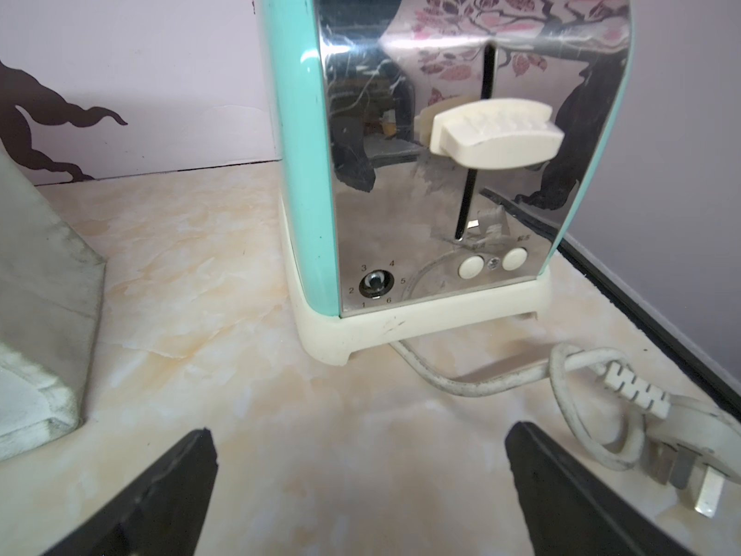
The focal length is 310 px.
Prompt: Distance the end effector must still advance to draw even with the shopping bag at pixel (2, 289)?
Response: about 3.1 in

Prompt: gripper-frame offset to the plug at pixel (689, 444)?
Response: 6.2 in right / 2.0 in down / 1.5 in forward

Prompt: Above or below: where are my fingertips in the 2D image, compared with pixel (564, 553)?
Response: above

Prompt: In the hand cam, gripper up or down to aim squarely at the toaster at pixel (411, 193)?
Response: up

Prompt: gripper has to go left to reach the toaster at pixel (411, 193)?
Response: no

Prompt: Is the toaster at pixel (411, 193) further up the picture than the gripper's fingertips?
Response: yes

